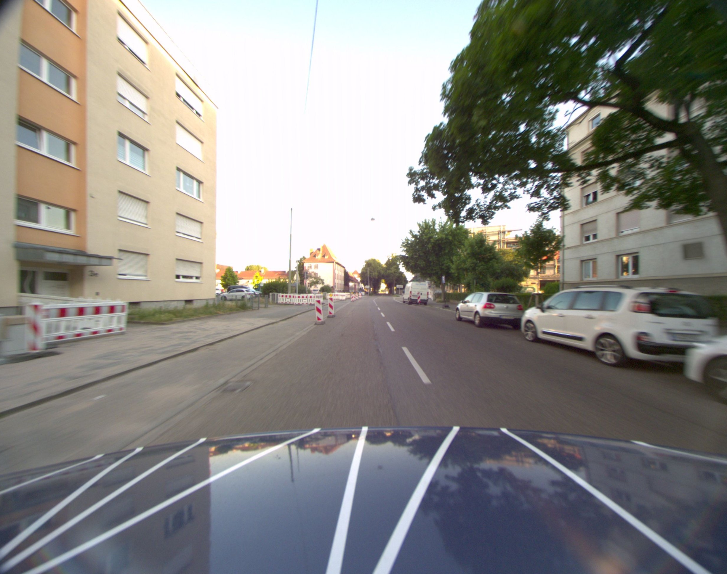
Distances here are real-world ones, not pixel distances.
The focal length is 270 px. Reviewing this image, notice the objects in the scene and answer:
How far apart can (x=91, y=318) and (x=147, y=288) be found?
24.1ft

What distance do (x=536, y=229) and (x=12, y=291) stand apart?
889 inches

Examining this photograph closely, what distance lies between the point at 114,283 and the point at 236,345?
867cm

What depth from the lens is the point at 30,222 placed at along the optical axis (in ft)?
38.2

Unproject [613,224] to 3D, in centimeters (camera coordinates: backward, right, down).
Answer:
(-1936, 1804, -447)

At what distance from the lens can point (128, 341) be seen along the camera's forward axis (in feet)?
28.0

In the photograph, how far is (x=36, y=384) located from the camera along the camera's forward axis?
475cm

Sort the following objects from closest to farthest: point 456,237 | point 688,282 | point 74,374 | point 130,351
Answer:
1. point 74,374
2. point 130,351
3. point 688,282
4. point 456,237

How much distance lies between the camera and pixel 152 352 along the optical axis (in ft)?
23.2

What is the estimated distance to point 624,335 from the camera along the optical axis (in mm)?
5039

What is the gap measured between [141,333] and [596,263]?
2905 cm

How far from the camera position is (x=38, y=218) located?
38.2ft

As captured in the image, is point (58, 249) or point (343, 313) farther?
point (343, 313)

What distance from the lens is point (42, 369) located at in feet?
18.3

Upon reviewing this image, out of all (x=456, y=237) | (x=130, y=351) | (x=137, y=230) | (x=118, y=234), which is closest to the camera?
(x=130, y=351)

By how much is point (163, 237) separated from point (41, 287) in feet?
18.7

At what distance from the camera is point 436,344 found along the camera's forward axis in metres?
8.15

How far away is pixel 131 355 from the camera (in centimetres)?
682

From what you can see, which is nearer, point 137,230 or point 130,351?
point 130,351

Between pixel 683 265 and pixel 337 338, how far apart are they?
2183cm

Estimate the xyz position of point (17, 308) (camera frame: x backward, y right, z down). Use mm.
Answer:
(-9229, -11702, 750)

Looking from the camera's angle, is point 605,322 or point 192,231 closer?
point 605,322

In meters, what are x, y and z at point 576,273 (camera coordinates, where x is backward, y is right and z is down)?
(-22.78, 18.14, -1.14)
